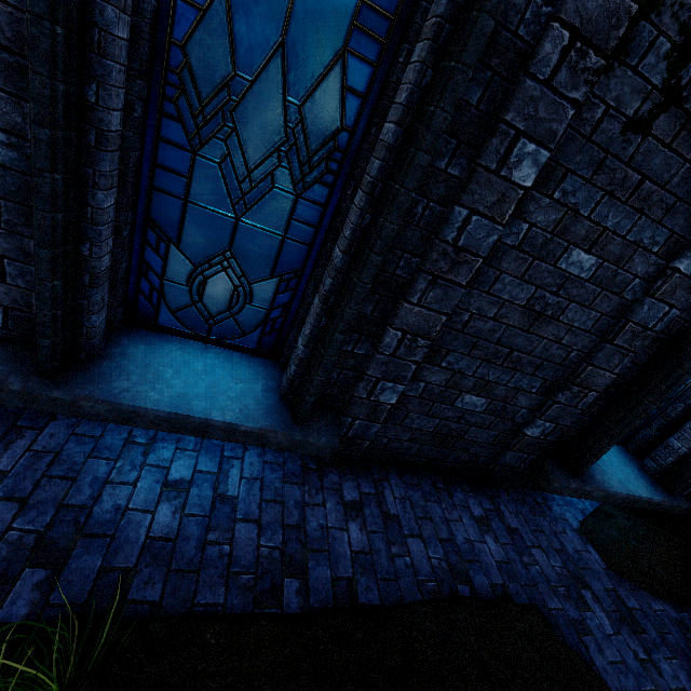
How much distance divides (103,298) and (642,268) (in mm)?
4098

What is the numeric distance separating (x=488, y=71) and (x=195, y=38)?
5.49 feet

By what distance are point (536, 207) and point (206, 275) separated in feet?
8.12

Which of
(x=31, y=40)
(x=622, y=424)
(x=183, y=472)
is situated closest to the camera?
(x=31, y=40)

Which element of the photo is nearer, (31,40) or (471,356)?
(31,40)

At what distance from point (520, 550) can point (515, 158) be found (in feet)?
11.8

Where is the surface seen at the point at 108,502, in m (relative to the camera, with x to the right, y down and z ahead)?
(-1.63, 1.08, 2.38)

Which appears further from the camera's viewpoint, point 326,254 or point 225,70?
point 326,254

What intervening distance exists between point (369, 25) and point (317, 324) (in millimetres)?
1859

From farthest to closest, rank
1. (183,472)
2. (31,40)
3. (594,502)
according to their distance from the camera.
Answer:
1. (594,502)
2. (183,472)
3. (31,40)

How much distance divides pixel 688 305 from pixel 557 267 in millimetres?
1487

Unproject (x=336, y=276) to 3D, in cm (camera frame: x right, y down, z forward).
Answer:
(-6, -48, 240)

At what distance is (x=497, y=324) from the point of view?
9.51ft

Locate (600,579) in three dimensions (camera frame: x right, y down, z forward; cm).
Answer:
(267, 245, 362)

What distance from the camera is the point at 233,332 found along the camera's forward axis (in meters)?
3.04

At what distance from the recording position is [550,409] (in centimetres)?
349

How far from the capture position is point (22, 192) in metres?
1.93

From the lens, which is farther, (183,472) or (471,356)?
(471,356)

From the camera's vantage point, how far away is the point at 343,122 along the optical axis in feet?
7.55

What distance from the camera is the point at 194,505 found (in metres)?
2.59

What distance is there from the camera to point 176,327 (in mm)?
2938

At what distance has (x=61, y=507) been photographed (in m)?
2.25

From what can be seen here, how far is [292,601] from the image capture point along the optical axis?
91.6 inches
